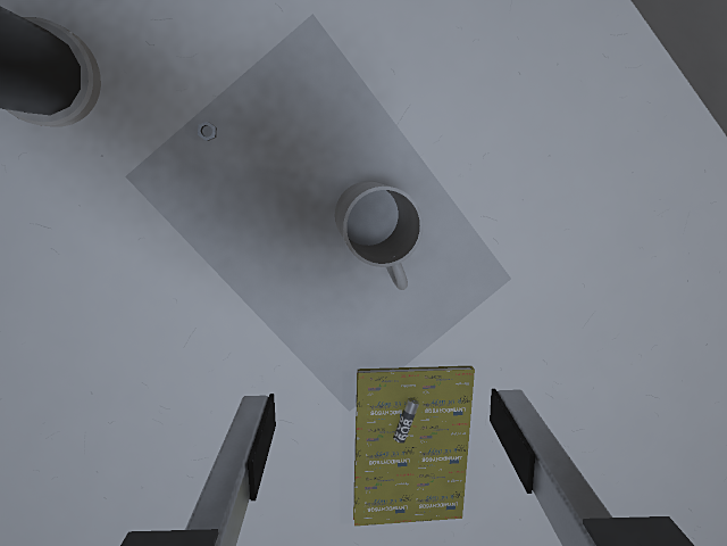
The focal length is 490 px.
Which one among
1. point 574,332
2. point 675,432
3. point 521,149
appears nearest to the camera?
point 521,149

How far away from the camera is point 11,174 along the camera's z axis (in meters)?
0.46

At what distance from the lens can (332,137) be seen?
0.49 m

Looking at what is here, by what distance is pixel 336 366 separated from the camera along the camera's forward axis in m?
0.55

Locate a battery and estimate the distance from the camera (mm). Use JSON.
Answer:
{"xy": [406, 420], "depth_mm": 547}

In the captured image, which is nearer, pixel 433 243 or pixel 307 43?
pixel 307 43

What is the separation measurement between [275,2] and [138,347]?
37.0 cm

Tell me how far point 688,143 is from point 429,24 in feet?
1.05

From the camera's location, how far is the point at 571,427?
609 mm

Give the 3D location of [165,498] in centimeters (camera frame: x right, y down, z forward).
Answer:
(-22.6, 25.7, 55.8)

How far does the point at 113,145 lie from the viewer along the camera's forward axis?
0.47m

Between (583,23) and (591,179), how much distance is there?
0.16m

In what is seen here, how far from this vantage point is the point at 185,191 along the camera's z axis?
48.7cm

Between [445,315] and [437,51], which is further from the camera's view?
[445,315]

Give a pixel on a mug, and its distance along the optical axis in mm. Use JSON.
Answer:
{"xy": [379, 226], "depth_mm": 516}

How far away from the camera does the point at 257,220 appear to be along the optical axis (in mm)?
502

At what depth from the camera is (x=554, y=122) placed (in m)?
0.52

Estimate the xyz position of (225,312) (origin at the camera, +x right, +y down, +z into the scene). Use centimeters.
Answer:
(-14.6, 4.1, 52.0)

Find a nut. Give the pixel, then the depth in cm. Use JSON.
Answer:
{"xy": [200, 131], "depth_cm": 46.8}

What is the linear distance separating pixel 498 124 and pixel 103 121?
389 mm

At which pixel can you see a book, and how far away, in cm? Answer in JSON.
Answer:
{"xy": [427, 448], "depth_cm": 57.5}
